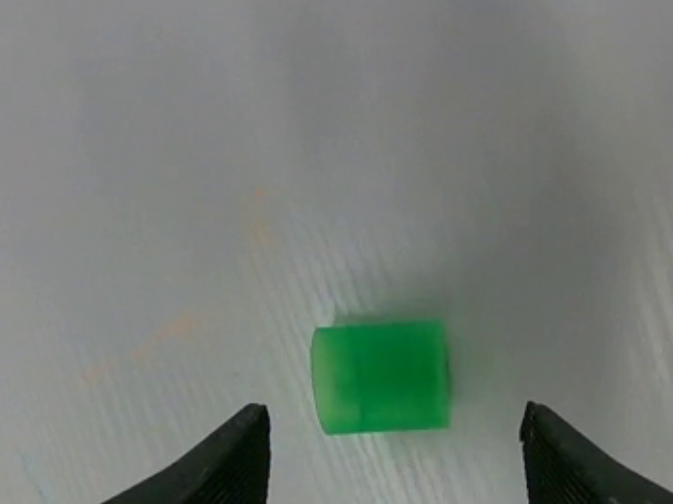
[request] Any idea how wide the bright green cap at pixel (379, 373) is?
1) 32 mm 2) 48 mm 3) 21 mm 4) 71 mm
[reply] 1) 32 mm
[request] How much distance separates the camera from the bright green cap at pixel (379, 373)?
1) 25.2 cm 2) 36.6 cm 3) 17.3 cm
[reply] 3) 17.3 cm
